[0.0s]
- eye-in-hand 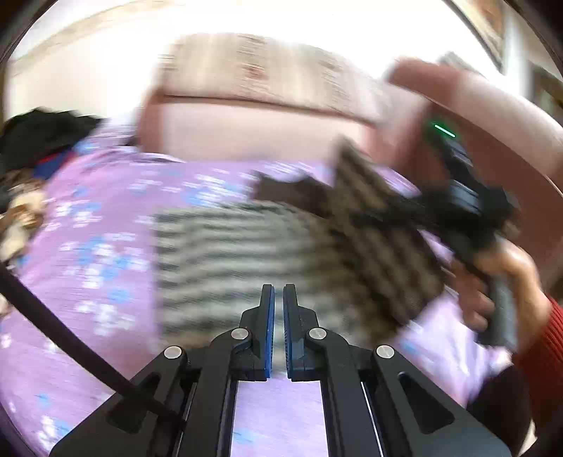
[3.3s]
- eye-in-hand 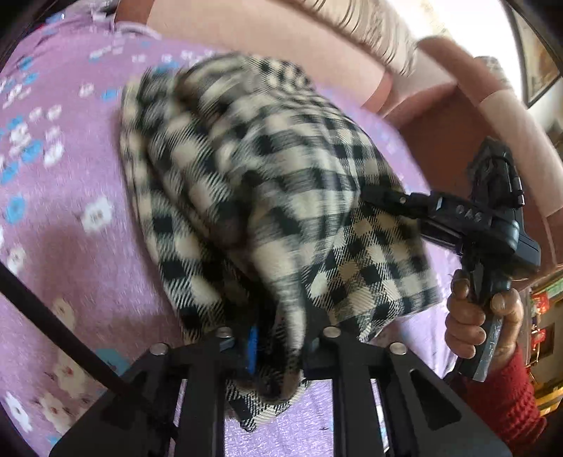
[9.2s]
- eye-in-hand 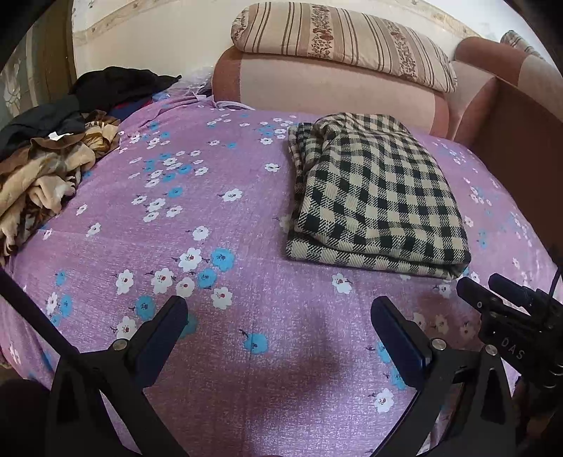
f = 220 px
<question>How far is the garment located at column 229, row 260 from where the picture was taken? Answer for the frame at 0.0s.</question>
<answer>Approx. 27 centimetres.</answer>
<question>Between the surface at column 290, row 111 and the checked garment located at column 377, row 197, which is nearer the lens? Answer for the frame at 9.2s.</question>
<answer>The checked garment located at column 377, row 197.</answer>
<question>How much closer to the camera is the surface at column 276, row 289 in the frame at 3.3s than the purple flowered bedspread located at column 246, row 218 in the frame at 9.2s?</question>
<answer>14 centimetres.</answer>
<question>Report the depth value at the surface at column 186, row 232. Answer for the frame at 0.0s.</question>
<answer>Approx. 30 centimetres.</answer>
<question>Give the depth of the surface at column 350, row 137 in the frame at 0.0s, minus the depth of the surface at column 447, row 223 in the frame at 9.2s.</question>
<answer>47 centimetres.</answer>
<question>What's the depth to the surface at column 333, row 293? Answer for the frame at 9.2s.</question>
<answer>Approx. 18 centimetres.</answer>
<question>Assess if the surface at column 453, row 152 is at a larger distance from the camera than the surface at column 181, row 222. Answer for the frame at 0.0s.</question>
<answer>No.</answer>
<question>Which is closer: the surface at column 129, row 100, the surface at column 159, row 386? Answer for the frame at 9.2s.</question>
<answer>The surface at column 159, row 386.</answer>
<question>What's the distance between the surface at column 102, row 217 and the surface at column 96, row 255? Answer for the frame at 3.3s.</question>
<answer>Approx. 3 centimetres.</answer>
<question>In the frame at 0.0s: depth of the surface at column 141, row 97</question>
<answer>Approx. 55 centimetres.</answer>
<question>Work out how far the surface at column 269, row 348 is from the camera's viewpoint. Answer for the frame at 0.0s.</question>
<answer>Approx. 8 centimetres.</answer>
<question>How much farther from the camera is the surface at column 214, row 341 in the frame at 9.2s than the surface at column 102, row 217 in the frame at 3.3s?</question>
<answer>4 centimetres.</answer>
